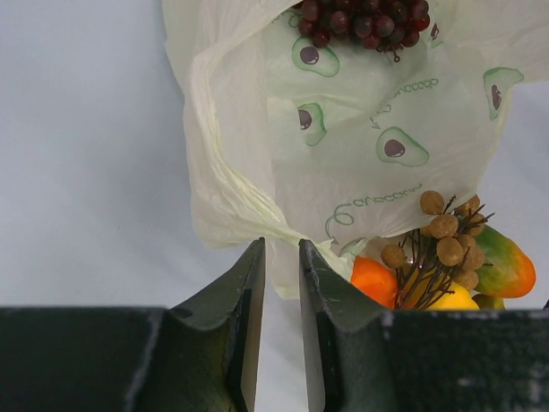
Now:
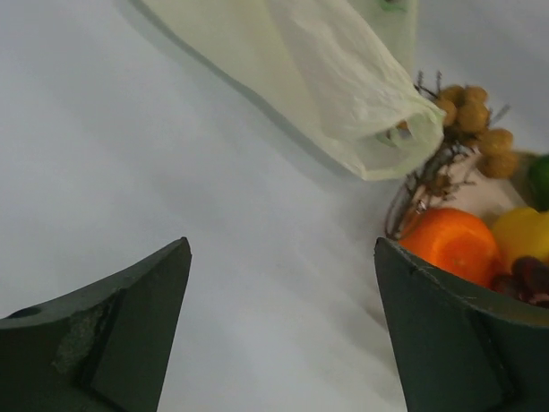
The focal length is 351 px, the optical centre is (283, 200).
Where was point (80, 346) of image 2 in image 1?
on the gripper
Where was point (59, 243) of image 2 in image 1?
hidden
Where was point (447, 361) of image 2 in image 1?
on the gripper
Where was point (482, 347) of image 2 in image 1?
on the gripper
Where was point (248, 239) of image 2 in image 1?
hidden
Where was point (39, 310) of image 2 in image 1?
on the gripper
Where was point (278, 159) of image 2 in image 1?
hidden
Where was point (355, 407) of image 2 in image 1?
out of view
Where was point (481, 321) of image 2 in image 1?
on the gripper
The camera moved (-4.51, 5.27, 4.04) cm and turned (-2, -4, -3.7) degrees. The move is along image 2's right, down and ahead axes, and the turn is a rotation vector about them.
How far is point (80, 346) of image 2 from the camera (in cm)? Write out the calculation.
Same point in image 1: it moves with the camera, so can't triangulate
Depth: about 7.1 cm
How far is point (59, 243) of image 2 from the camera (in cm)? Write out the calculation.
Same point in image 1: hidden, so can't triangulate
Depth: about 30.2 cm
